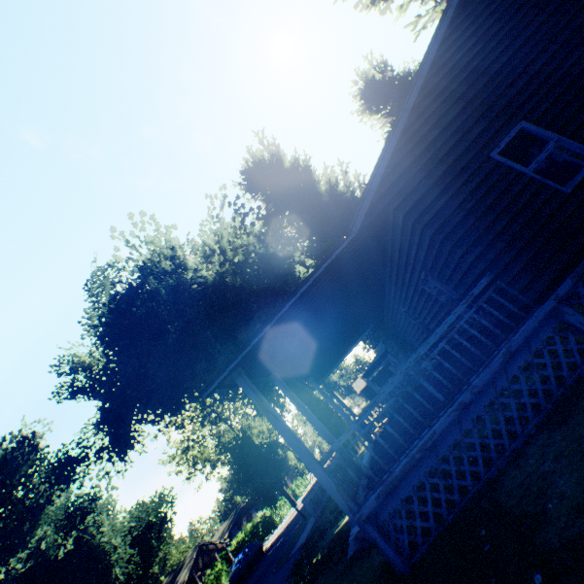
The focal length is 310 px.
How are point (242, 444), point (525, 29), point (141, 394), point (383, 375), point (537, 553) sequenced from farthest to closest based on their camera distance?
point (383, 375)
point (141, 394)
point (242, 444)
point (525, 29)
point (537, 553)

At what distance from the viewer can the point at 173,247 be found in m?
26.6

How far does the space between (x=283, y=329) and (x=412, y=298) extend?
19.1 feet

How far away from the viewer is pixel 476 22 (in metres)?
7.51

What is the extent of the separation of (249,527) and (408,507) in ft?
167

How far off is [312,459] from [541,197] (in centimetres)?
661

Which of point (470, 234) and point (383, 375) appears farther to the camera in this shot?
point (383, 375)

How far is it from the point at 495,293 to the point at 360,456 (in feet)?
70.9

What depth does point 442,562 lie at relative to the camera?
14.7ft

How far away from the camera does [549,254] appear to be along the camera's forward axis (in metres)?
5.71

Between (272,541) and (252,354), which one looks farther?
(272,541)

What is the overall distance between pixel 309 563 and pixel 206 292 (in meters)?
18.9

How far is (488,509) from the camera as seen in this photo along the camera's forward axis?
14.6 feet

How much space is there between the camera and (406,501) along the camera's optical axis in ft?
25.3

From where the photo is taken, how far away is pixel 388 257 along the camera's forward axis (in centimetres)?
937

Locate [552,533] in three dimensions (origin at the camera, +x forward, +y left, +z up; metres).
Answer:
(3.30, -2.67, -2.48)

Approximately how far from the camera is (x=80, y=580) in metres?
38.4

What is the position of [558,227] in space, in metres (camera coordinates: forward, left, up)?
(5.80, -4.91, 1.19)

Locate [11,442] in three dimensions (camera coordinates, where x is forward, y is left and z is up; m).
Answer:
(26.29, 23.83, -12.73)

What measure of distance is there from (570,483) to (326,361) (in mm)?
10575

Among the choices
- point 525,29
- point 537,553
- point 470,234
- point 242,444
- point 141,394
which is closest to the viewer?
point 537,553

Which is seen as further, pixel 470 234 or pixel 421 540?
pixel 470 234

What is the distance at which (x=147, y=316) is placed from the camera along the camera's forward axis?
80.2 ft
